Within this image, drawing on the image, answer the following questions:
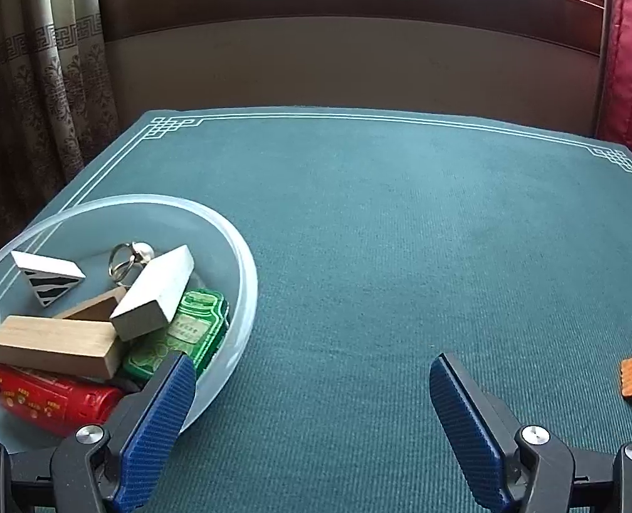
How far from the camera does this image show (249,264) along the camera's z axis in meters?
0.219

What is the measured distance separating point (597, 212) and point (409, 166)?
0.687ft

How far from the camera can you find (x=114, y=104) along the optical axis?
2.396ft

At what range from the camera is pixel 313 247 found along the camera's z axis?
281 mm

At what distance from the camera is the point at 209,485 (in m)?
0.152

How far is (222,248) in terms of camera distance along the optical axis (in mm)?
241

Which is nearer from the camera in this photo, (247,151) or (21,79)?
(247,151)

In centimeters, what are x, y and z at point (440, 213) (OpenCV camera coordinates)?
(10.6, -3.6, 31.4)

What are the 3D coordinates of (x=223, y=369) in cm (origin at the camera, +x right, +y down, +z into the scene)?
(-4.1, 5.1, 16.5)

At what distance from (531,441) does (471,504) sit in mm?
107

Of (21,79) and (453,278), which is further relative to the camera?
(21,79)

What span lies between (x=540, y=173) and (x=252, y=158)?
0.320 meters

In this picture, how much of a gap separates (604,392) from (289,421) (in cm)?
18.9

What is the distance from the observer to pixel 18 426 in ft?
0.515

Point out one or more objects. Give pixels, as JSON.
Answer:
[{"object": "clear bowl", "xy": [241, 267]}]

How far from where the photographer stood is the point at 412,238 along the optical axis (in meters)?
0.289

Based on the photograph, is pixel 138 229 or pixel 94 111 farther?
pixel 94 111

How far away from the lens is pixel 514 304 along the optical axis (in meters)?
0.235
